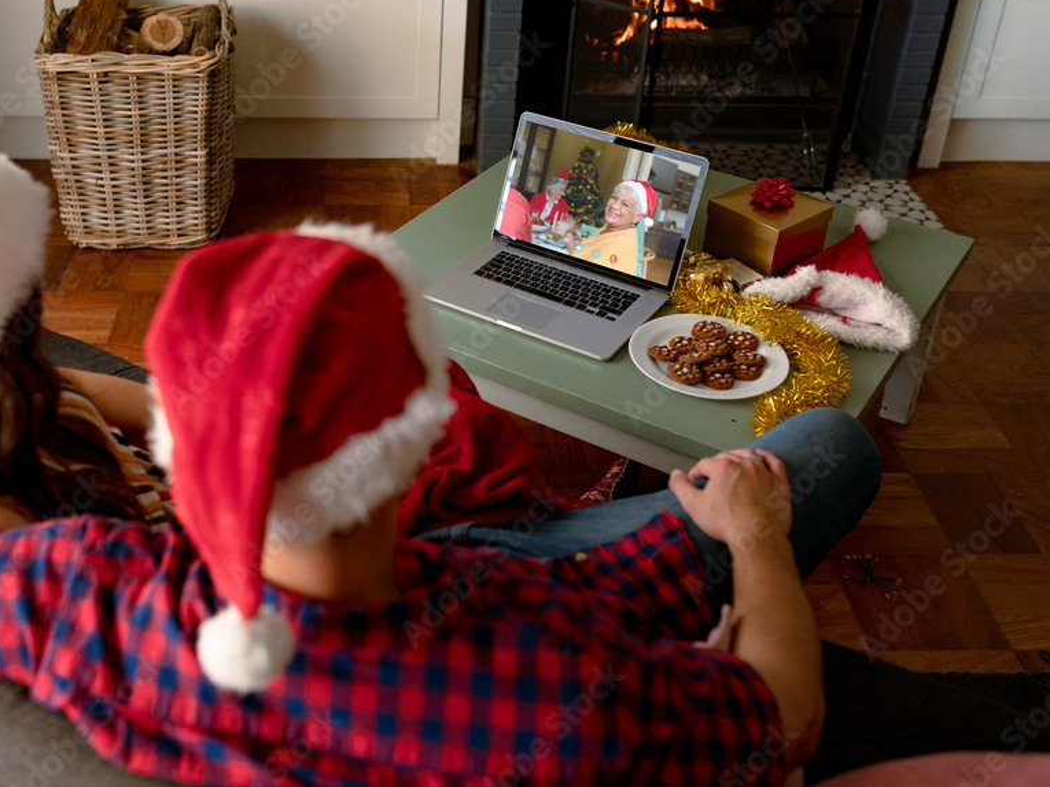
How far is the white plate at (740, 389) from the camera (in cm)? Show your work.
Endpoints: (628, 347), (790, 367)
True span ≈ 24.3 cm
Span in pixels = √((790 − 628)² + (367 − 347)²) = 163 px
Focal length ≈ 1020 px
Distance from the camera = focal length × true span ÷ span in pixels = 1020 × 24.3 ÷ 163 = 152.1 cm
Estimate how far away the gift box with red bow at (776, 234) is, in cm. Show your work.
Endpoints: (706, 210), (826, 240)
True span ≈ 21.0 cm
Span in pixels = √((826 − 706)² + (240 − 210)²) = 124 px
Distance from the camera = focal length × true span ÷ span in pixels = 1020 × 21.0 ÷ 124 = 172.7 cm
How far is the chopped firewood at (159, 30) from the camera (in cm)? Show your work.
Endpoints: (139, 32), (185, 32)
True span ≈ 11.3 cm
Span in pixels = 185 − 139 = 46 px
Distance from the camera = focal length × true span ÷ span in pixels = 1020 × 11.3 ÷ 46 = 250.6 cm
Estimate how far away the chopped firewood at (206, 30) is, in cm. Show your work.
Endpoints: (210, 4), (202, 55)
True span ≈ 13.0 cm
Span in pixels = √((210 − 202)² + (55 − 4)²) = 52 px
Distance from the camera = focal length × true span ÷ span in pixels = 1020 × 13.0 ÷ 52 = 255.0 cm
